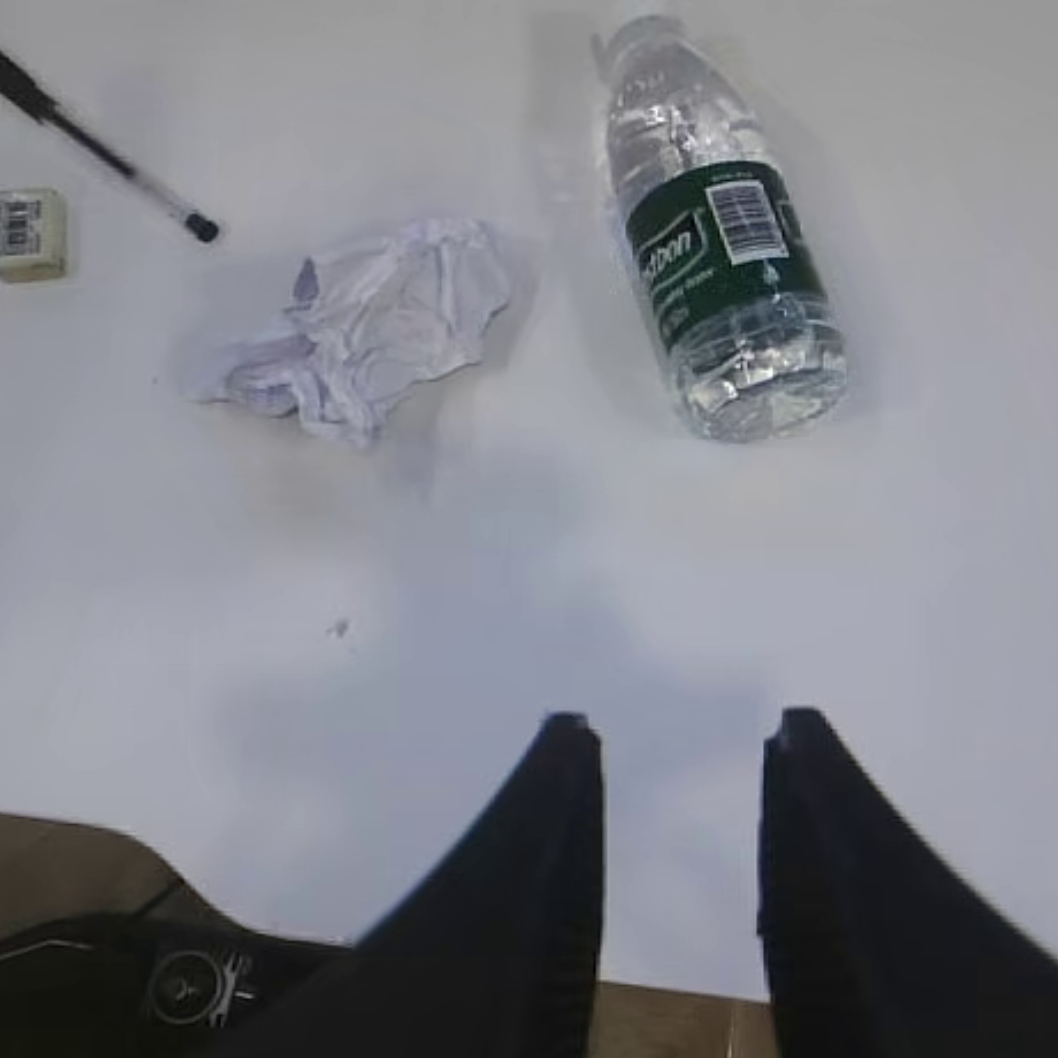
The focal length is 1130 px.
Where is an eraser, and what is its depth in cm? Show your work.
Pixel: (28, 231)
Edges: (29, 189), (29, 281)
Size in the image = 281 - 189 = 92 px
True size: about 3.4 cm
Depth = focal length * true size / size in the image = 1130 * 3.4 / 92 = 41.8 cm
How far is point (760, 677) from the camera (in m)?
0.393
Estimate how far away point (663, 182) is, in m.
0.395
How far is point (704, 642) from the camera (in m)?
0.396
